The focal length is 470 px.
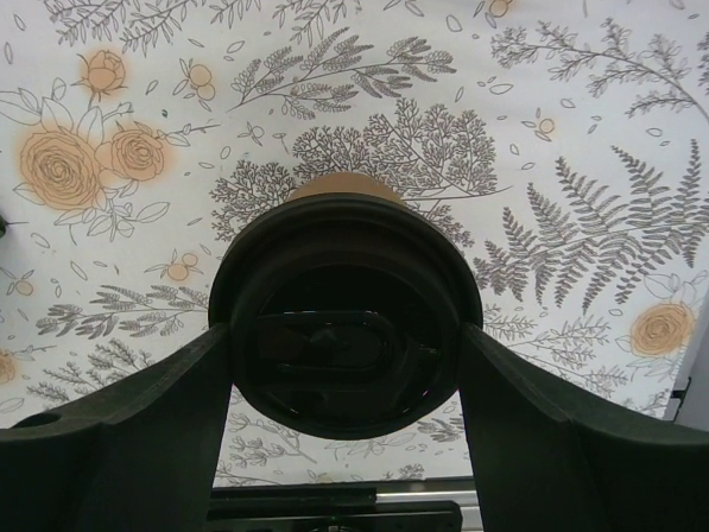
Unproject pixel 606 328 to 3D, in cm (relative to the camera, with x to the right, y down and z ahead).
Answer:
(16.1, 4.0, 29.6)

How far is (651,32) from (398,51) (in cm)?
12.3

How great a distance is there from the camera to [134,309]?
0.273m

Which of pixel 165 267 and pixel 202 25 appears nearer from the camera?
pixel 202 25

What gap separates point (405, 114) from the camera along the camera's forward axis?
23.6 centimetres

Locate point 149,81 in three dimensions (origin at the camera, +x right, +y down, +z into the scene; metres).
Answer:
(-0.099, -0.089, 0.223)

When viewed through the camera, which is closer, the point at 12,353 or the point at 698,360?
the point at 12,353

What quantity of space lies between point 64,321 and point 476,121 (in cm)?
26.0

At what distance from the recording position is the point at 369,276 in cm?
13.3

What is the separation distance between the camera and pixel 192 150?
237mm

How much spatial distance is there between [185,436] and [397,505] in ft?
0.997

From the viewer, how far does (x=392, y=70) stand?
0.745 feet

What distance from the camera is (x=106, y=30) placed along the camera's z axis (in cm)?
21.3

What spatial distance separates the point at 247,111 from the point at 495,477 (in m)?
0.197

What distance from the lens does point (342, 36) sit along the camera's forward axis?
22.0 centimetres

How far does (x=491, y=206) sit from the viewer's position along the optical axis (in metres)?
0.258

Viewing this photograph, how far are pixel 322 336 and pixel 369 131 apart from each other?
0.134m

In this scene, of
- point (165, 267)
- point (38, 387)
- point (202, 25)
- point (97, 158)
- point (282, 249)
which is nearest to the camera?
point (282, 249)

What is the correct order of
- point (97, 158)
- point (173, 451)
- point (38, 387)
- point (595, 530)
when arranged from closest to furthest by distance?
1. point (595, 530)
2. point (173, 451)
3. point (97, 158)
4. point (38, 387)

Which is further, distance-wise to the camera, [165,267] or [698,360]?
[698,360]

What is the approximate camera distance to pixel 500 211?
0.853ft

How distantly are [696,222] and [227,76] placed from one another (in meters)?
0.271

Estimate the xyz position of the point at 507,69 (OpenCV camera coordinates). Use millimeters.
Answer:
(75, -96, 230)
